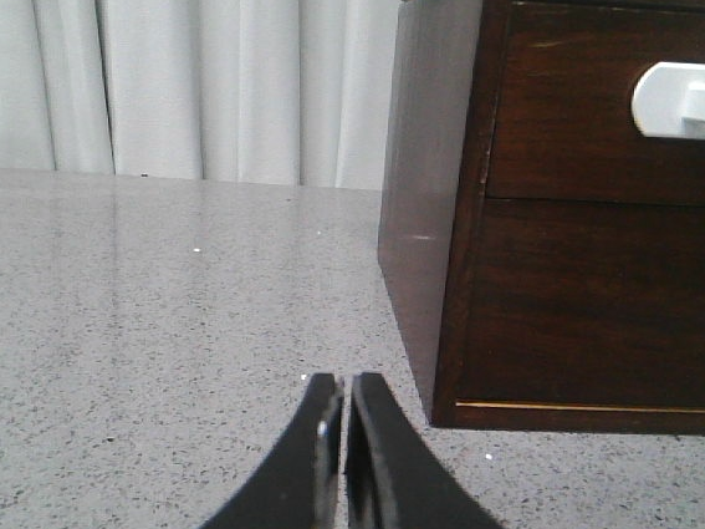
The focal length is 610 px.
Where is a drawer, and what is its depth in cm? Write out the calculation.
Position in the image: (567, 142)
Edges: (615, 200), (624, 7)
Size in pixels = √((624 − 615)² + (200 − 7)²) = 193 px
Real size ≈ 7.8 cm
Distance = focal length × real size / size in pixels = 610 × 7.8 / 193 = 24.7 cm
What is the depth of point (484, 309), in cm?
28.2
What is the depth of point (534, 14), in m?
0.244
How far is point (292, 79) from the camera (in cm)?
71.2
